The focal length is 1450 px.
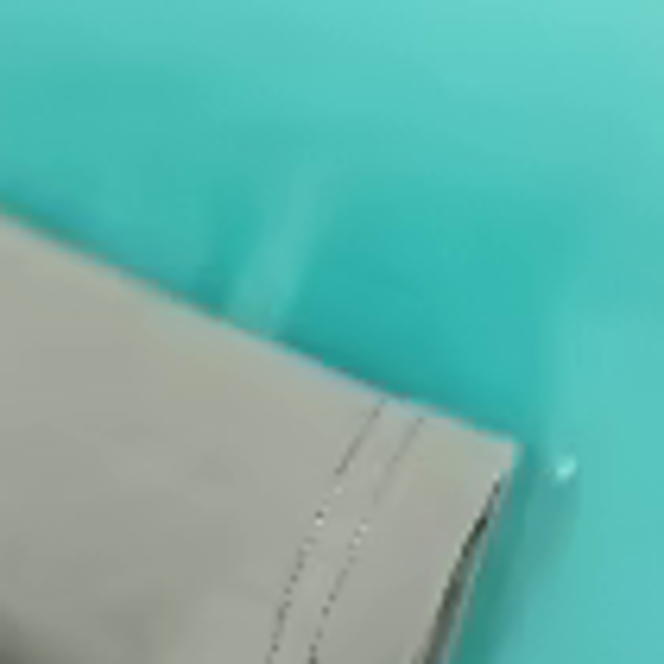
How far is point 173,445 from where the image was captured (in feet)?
0.826

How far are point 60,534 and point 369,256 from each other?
0.072 m

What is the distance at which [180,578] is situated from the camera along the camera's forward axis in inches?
9.66

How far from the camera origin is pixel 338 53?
0.269 meters

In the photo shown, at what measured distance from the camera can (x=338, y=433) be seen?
0.834ft

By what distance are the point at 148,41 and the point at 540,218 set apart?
0.077 m

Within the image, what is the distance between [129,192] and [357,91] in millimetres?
44

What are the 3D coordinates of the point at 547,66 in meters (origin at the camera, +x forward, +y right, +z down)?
(0.267, 0.037, -0.046)

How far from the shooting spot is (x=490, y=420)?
0.824ft

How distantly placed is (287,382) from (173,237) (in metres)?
0.033

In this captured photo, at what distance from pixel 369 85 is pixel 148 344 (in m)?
0.060

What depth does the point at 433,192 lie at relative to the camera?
0.261 metres

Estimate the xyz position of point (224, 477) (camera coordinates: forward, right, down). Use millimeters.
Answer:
(252, -19, 25)

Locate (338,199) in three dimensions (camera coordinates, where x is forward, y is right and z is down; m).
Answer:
(0.261, 0.001, -0.023)

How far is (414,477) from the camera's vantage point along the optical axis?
251mm

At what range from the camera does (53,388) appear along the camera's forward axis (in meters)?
0.253

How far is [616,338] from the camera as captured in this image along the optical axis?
254mm

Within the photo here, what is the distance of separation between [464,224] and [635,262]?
0.030m
